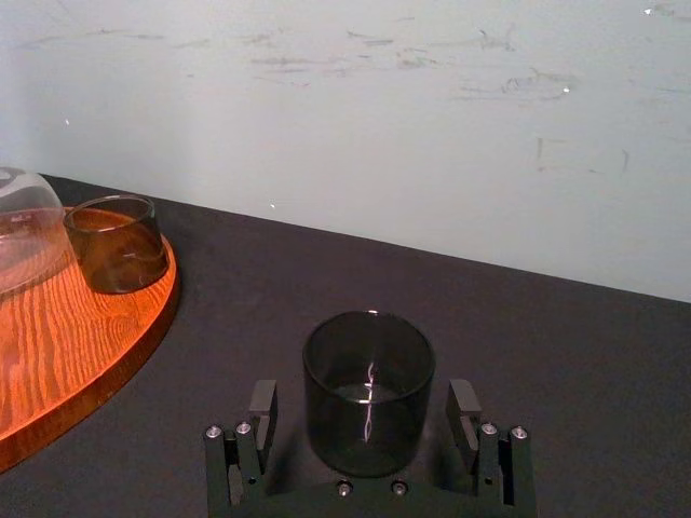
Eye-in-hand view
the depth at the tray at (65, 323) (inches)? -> Its depth is about 12.1 in.
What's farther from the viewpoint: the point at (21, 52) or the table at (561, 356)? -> My answer is the point at (21, 52).
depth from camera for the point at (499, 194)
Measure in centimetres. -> It's roughly 37.1 cm from the lens.
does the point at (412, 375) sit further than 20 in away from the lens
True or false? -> False.
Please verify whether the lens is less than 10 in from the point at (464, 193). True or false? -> False.
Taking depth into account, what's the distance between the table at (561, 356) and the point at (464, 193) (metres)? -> I get 0.163 m.
